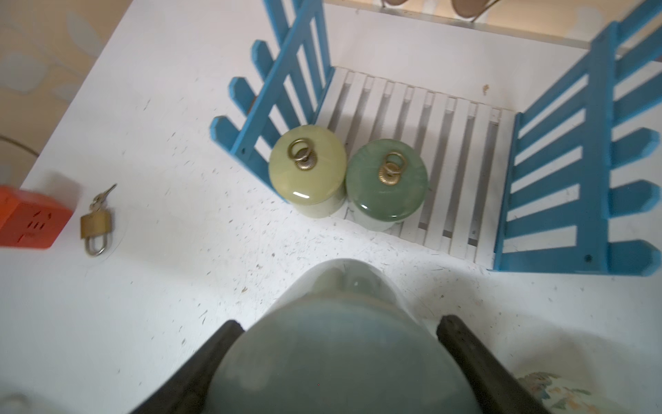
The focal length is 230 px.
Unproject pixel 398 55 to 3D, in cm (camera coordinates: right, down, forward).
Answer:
(10.6, -23.4, 39.7)

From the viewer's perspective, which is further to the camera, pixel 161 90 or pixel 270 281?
pixel 161 90

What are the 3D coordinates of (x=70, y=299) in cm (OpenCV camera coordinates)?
(-36.2, 12.3, 31.6)

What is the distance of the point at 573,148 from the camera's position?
0.21 meters

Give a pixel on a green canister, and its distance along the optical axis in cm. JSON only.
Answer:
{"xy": [387, 179], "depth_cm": 21.8}

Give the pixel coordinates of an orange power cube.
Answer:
(28, 217)

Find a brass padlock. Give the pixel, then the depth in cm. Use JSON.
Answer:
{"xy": [94, 225], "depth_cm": 33.2}

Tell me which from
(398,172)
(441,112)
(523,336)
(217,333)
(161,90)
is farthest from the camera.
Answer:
(161,90)

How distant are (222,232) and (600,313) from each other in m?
0.50

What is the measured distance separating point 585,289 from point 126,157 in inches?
26.50

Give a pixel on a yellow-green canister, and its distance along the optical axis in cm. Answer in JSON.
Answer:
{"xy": [306, 168], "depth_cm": 22.2}

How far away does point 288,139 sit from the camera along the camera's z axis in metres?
0.23

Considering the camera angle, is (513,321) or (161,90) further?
(161,90)

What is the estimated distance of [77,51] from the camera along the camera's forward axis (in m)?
0.45

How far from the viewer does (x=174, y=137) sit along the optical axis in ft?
1.23

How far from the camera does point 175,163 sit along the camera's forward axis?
1.185ft

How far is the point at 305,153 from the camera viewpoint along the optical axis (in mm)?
221

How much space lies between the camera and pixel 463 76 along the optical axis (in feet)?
1.25

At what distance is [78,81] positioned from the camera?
0.41 metres

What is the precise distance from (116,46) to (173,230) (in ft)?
1.20

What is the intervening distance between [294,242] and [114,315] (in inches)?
10.00
